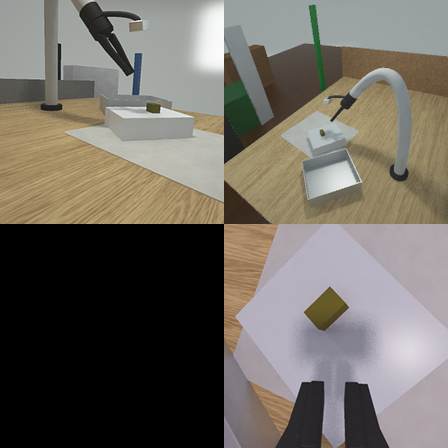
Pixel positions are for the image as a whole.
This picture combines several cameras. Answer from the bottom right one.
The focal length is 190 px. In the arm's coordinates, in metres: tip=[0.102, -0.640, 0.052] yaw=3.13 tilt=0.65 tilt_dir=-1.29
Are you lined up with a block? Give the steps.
Block: pixel (326, 309)
Going straight down, the gripper lands at: (356, 369)
Gap right in the picture ≈ -0.029 m
Gap up in the picture ≈ 0.060 m
Picture right, in the arm's axes = (cos(yaw), sin(yaw)) = (cos(3.13), sin(3.13)) = (-1.000, 0.012)
Picture up, in the arm's axes = (-sin(yaw), cos(yaw)) = (-0.012, -1.000)
Move = gap right × picture right + gap up × picture up = -0.029 × (-1.000, 0.012) + 0.060 × (-0.012, -1.000) = (0.028, -0.060) m
New position = tip + move = (0.102, -0.640) + (0.028, -0.060) = (0.130, -0.700) m
Distance to move = √(0.028² + (-0.060)²) = 0.066 m
Lined up (within 0.02 m)? 0.066 ≥ 0.02, so no
